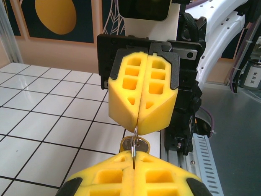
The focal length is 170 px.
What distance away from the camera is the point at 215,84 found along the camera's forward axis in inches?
28.15

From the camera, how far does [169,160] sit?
395 millimetres

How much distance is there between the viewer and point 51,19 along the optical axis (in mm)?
701

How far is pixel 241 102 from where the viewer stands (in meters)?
0.62

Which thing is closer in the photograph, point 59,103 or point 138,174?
point 138,174

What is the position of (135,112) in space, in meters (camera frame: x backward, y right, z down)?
(-0.103, 0.003, 0.009)

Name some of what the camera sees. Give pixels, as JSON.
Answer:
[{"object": "keyring", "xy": [134, 140]}, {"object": "key", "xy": [142, 147]}]

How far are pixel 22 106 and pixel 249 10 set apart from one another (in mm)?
666

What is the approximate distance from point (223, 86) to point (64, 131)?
647 millimetres

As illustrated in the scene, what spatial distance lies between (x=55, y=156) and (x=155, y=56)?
1.186ft

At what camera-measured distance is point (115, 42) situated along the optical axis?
0.15 metres

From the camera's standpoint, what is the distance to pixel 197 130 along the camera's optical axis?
1.607ft

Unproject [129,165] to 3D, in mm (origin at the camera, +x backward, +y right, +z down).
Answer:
(-74, -1, 30)

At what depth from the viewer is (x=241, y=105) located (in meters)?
0.60

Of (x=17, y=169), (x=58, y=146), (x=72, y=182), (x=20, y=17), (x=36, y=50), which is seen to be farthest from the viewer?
(x=36, y=50)

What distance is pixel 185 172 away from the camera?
68 millimetres

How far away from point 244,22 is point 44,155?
563mm

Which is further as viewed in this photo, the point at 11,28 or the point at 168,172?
the point at 11,28
